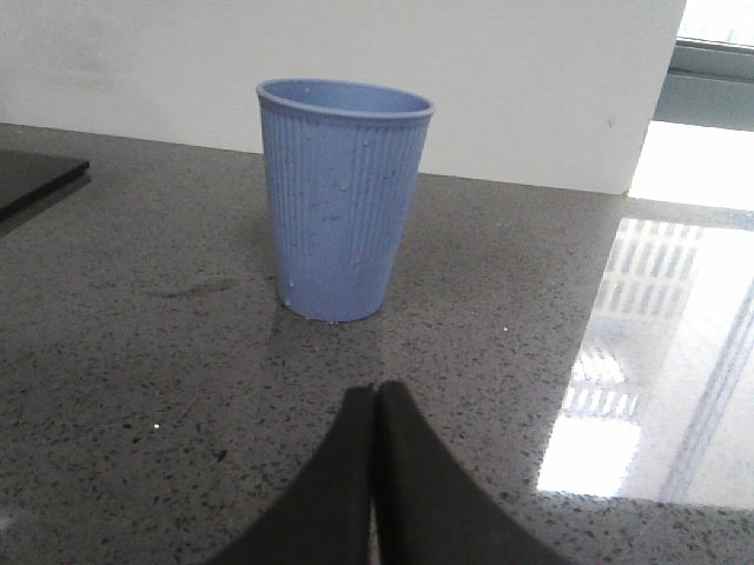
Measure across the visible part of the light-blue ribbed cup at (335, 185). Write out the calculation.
True span ≈ 12.4 cm
Edges: (321, 319), (346, 82)
Span in pixels = sqrt((346 - 321)^2 + (319 - 82)^2) = 238 px
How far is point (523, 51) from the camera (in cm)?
49.8
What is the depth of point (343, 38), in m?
0.502
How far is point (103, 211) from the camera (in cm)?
38.6
